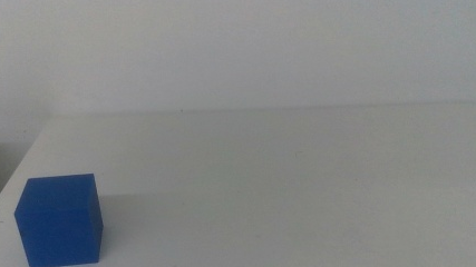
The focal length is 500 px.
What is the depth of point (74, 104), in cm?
62.9
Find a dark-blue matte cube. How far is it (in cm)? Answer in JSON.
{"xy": [58, 213], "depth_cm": 36.1}
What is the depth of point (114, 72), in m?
0.608
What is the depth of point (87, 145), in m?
0.569
